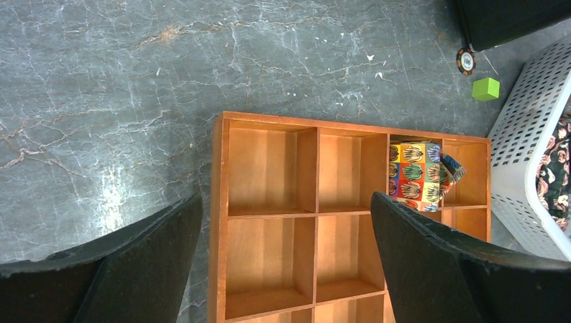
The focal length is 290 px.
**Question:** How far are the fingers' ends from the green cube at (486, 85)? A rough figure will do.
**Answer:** roughly 0.41 metres

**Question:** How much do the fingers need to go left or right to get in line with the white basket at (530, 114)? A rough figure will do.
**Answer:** right by 0.32 metres

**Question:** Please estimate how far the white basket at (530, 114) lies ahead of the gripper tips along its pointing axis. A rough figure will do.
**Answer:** roughly 0.21 metres

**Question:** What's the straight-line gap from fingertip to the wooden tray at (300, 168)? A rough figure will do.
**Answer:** roughly 0.15 metres

